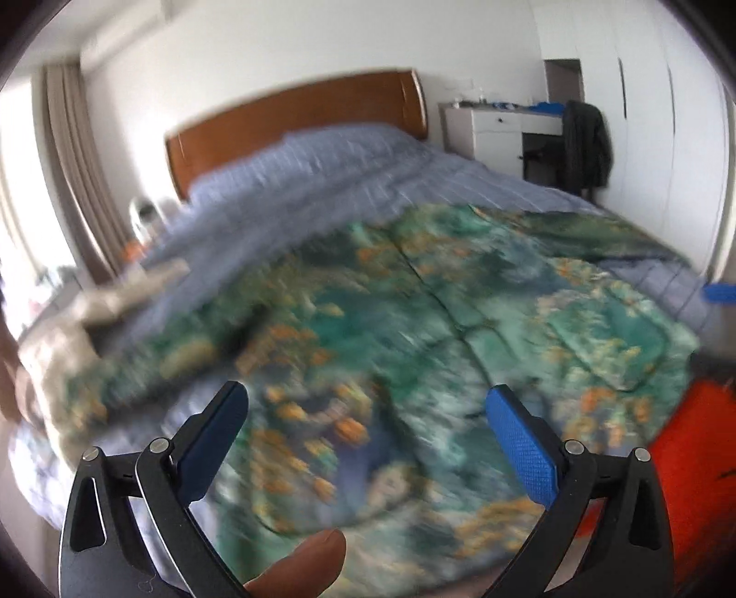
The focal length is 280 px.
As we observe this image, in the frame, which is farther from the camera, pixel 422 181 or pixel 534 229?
pixel 422 181

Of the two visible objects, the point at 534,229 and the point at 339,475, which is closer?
the point at 339,475

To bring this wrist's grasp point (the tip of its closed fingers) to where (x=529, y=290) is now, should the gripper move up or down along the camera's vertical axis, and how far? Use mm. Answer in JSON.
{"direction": "up", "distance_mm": 54}

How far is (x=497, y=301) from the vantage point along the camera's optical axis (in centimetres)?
32.9

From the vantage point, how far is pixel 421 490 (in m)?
0.183

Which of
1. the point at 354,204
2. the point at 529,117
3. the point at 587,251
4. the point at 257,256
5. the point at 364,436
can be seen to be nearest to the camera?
the point at 364,436

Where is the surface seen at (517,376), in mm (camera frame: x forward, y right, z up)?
(242, 149, -69)

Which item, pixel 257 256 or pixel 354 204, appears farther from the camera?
pixel 354 204

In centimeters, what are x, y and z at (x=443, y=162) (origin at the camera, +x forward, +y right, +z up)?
(109.5, 34.3, 62.5)

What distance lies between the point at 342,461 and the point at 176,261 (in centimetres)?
77.1

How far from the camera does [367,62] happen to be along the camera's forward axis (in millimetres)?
1394

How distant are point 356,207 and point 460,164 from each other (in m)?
0.583

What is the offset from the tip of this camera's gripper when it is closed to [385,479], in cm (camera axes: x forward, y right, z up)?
(6.4, 1.7, -10.2)

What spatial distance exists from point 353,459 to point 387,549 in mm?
84

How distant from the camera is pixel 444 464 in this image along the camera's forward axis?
0.196 metres

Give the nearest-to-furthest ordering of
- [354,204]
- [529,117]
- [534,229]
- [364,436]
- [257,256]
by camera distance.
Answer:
1. [364,436]
2. [534,229]
3. [257,256]
4. [354,204]
5. [529,117]

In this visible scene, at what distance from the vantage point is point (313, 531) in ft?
0.533

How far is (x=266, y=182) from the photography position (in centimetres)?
131.4

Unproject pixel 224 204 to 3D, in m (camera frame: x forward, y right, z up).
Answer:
(1.161, -0.655, 0.473)

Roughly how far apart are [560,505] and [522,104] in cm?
270.3

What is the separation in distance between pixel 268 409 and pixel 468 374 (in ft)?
0.671

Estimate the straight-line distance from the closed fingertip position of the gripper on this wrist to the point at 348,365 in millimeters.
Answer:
174

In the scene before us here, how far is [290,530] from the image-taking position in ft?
0.537

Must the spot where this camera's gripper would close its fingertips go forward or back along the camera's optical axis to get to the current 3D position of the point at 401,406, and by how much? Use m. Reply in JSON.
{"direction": "forward", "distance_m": 0.118}

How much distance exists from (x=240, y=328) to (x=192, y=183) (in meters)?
1.737

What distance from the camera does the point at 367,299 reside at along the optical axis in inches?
15.20

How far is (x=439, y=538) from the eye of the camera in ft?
0.495
